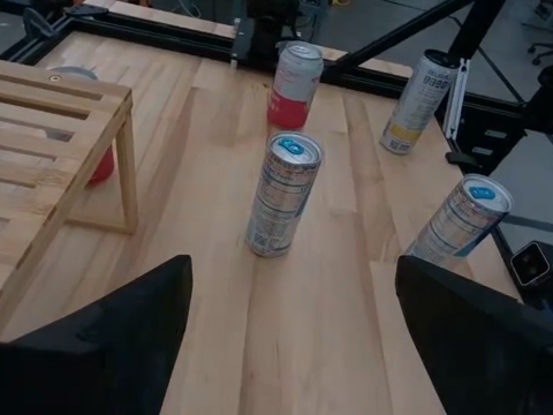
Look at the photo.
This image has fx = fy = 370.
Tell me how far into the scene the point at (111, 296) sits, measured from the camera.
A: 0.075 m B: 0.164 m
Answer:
A: 0.075 m
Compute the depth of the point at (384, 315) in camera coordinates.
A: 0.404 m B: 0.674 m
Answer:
A: 0.404 m
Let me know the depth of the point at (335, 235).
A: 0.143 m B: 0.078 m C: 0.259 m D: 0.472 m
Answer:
D: 0.472 m
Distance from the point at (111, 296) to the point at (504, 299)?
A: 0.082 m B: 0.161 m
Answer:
A: 0.082 m
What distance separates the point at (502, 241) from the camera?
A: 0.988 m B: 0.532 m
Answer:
B: 0.532 m
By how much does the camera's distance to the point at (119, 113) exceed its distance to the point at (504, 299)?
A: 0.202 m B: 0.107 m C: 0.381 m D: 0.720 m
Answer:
A: 0.202 m
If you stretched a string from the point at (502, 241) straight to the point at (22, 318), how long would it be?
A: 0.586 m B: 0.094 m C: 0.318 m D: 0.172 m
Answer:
A: 0.586 m
